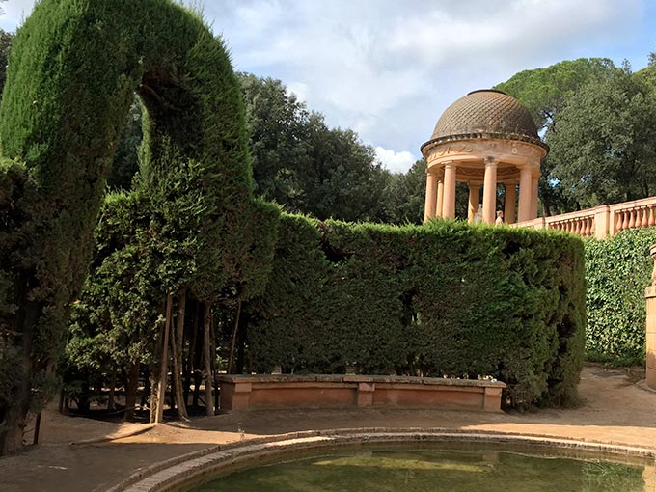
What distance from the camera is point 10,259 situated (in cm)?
724

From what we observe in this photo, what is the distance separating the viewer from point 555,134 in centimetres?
3640

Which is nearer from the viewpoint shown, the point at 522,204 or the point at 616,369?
the point at 616,369

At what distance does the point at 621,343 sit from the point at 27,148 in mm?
16557

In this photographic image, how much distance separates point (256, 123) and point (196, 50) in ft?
68.6

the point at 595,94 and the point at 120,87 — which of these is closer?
the point at 120,87

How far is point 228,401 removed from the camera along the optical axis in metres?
11.1

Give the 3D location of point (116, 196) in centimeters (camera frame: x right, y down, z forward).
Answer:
(-358, -84, 1033)

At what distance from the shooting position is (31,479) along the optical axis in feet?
20.7

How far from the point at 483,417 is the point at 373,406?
7.18ft

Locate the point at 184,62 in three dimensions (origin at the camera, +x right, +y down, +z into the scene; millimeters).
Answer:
(-2261, -2905, 9627)

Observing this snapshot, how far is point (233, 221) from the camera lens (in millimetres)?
10328

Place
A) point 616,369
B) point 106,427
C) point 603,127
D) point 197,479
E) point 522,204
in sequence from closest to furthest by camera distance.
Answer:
point 197,479, point 106,427, point 616,369, point 522,204, point 603,127

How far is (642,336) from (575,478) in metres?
10.9

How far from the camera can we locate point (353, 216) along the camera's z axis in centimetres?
3334

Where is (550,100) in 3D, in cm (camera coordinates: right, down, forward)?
(1756, -1146, 4709)

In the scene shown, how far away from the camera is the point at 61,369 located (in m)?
10.1

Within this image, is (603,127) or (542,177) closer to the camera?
(603,127)

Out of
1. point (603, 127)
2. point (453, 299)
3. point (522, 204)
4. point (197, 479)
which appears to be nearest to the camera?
point (197, 479)

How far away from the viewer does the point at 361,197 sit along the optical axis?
3302 cm

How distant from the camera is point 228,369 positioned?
11.7 metres

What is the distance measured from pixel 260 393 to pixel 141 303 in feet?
9.76

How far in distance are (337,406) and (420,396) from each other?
1790 millimetres
